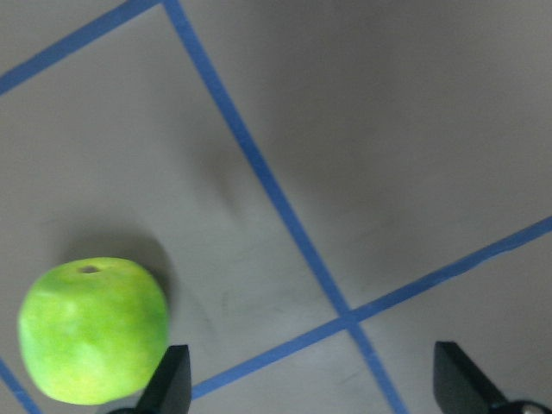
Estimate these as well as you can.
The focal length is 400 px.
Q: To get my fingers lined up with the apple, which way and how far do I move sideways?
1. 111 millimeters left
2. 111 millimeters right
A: 1. 111 millimeters left
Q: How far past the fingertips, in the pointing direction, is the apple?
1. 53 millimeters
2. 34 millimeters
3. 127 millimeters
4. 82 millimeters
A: 1. 53 millimeters
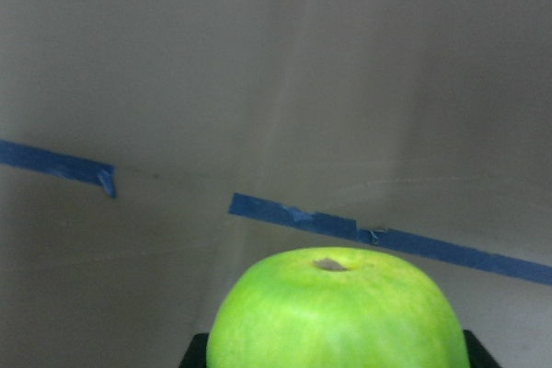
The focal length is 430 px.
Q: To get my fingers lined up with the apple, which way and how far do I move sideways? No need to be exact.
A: 5 millimeters left
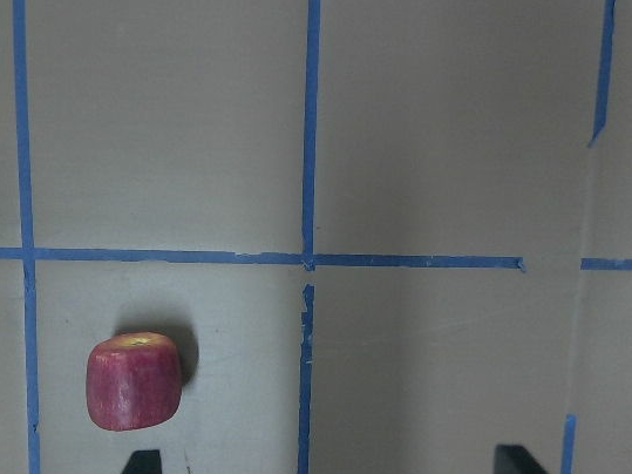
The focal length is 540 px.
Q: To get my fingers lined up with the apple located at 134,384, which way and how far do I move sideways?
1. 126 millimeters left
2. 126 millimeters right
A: 1. 126 millimeters left
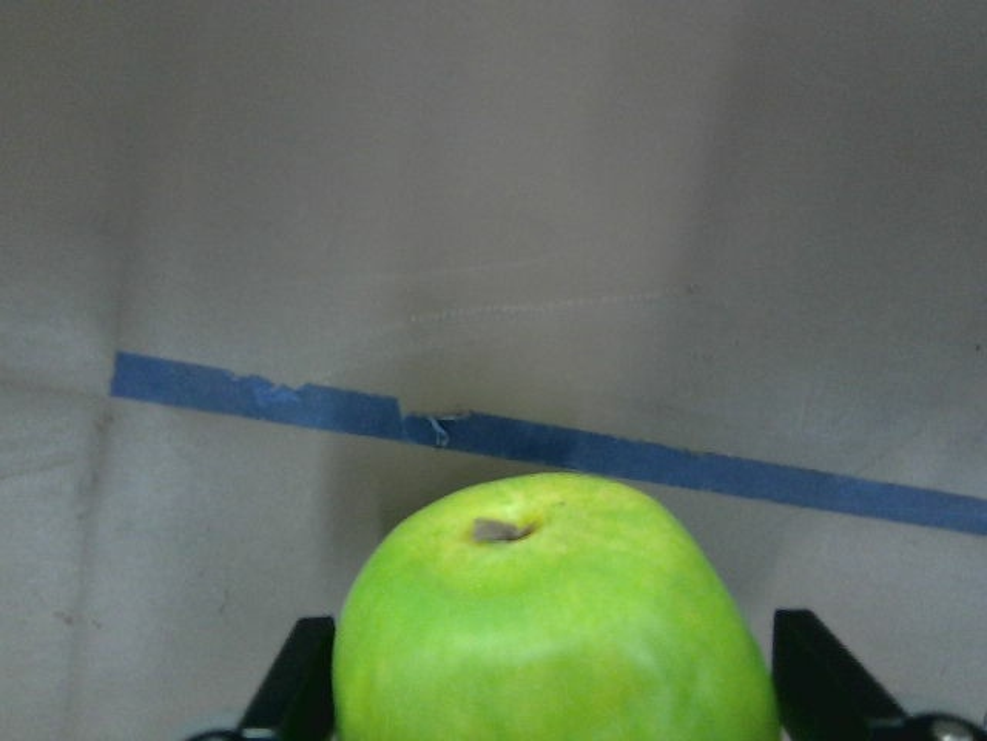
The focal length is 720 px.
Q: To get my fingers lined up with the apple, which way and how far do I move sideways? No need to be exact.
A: 4 millimeters left
